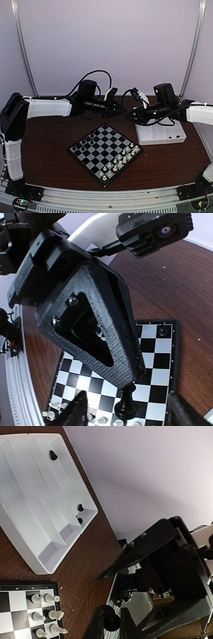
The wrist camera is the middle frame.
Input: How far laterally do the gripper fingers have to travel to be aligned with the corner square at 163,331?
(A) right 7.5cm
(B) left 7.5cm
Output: A
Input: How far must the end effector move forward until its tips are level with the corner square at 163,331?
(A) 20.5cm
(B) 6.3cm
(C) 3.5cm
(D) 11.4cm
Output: A
